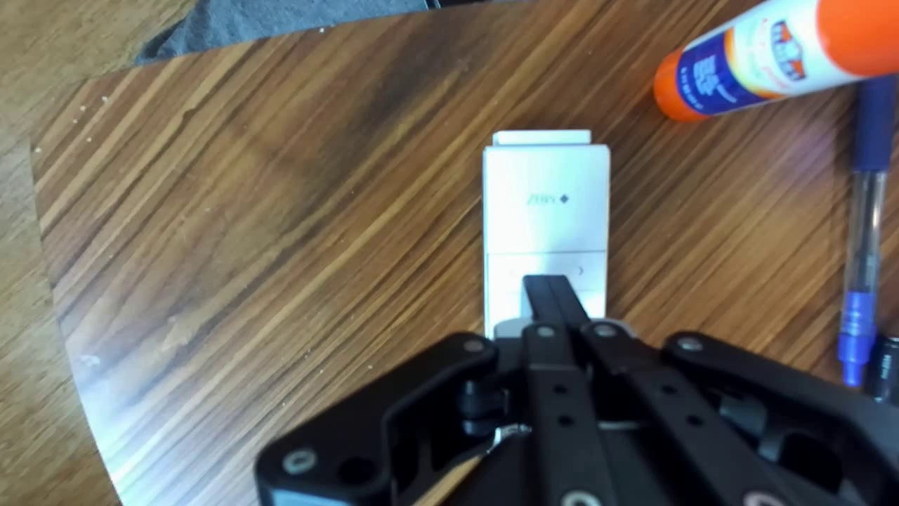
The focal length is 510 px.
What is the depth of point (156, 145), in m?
0.18
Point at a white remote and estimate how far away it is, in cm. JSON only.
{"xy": [546, 199], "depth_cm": 17.5}
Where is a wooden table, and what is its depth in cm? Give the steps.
Position in the image: (280, 211)
Opposite edges: (56, 317), (844, 144)
Size in pixels = √((844 − 56)² + (317 − 144)²) = 807 px
True size ≈ 30.2 cm
Depth = focal length × true size / size in pixels = 510 × 30.2 / 807 = 19.1 cm
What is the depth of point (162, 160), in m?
0.18
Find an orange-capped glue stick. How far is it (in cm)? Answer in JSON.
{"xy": [766, 57], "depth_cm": 13.0}
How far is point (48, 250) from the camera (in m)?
0.18
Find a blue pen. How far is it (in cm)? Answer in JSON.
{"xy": [864, 238], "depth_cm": 19.7}
